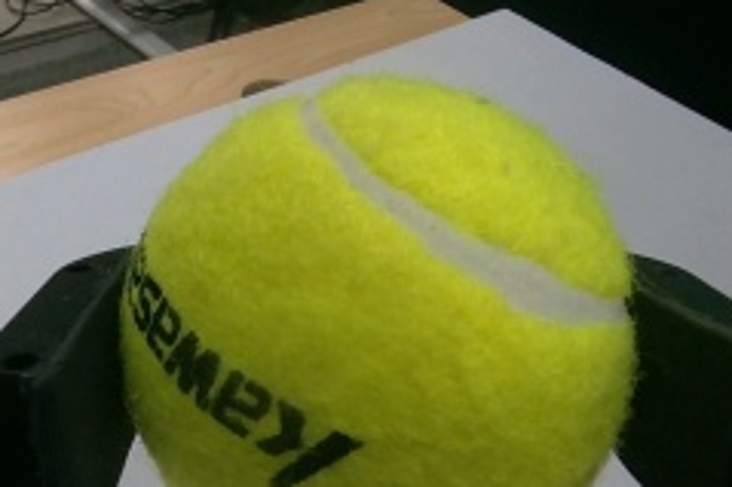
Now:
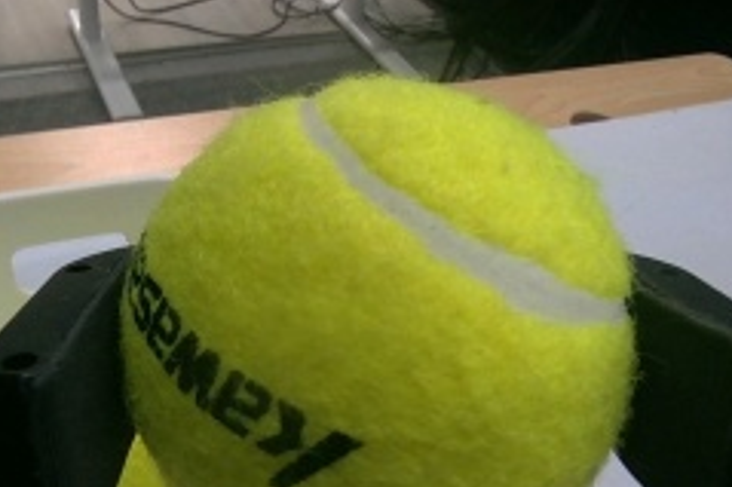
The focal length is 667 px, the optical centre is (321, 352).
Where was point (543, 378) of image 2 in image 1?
moved
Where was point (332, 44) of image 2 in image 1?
[82, 35]
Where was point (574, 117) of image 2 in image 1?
[246, 89]
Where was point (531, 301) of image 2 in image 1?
moved
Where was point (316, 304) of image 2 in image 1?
moved
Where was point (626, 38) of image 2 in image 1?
out of view
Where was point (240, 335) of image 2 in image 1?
moved
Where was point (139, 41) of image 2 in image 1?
out of view
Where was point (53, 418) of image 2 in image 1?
on the gripper
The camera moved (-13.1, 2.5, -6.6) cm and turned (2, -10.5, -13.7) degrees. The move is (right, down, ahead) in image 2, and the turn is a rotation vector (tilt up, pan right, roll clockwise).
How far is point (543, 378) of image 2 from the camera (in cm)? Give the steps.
Match in image 1: it moved, so can't triangulate
Depth by eye ≈ 7.2 cm
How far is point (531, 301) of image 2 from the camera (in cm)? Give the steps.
Match in image 1: it moved, so can't triangulate
Depth by eye ≈ 7.2 cm
